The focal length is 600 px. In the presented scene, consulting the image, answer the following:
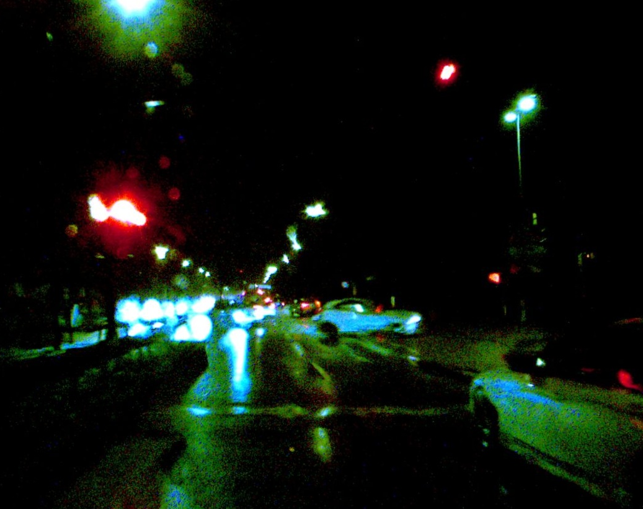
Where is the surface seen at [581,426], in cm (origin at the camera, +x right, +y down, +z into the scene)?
(180, 119, 445)

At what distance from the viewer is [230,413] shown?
26.7ft

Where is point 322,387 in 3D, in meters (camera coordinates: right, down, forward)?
(-0.02, 2.34, 10.74)

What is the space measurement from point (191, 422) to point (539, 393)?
13.8 feet

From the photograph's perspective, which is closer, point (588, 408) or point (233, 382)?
point (588, 408)

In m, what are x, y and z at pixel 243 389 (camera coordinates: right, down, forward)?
(-1.35, 2.30, 10.16)

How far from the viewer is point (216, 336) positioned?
25.1 meters

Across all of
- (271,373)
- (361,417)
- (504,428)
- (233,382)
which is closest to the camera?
(504,428)

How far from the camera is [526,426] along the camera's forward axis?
17.5 feet

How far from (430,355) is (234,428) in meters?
10.1

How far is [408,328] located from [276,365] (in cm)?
1026

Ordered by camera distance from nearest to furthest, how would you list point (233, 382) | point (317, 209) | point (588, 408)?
point (588, 408), point (233, 382), point (317, 209)

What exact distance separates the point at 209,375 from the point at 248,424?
5324 mm

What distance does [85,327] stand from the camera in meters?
19.1

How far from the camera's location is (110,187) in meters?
12.0

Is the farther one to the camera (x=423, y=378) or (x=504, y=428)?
(x=423, y=378)

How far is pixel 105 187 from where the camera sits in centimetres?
1192

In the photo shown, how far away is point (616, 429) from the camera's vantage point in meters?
4.09

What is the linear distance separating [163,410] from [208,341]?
46.3ft

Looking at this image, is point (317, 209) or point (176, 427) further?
point (317, 209)

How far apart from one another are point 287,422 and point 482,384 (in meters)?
2.48

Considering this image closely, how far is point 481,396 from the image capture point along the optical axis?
6.43 metres

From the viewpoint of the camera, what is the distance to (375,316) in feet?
77.7
